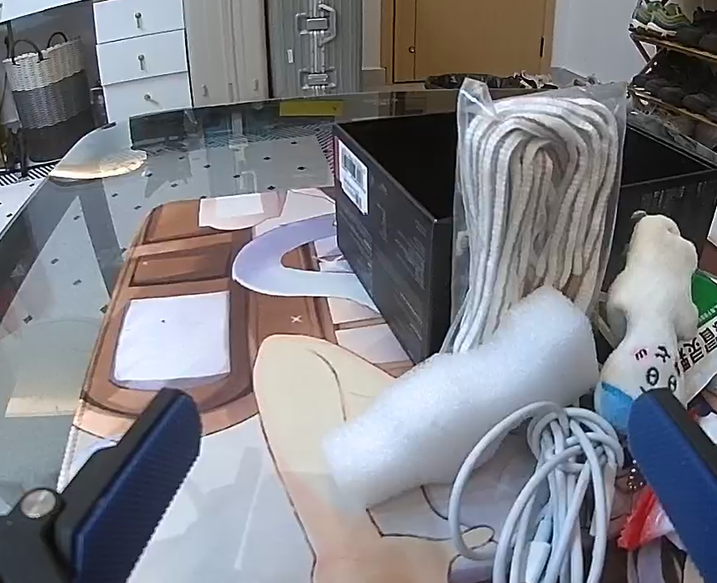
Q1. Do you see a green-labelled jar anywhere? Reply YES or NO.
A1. NO

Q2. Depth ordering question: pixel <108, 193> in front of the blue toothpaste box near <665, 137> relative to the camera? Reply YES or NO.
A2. This image doesn't seem to have a blue toothpaste box in it.

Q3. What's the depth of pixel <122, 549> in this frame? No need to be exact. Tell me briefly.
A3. From where the picture was taken, pixel <122, 549> is about 72 millimetres away.

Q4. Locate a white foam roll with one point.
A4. <462, 389>

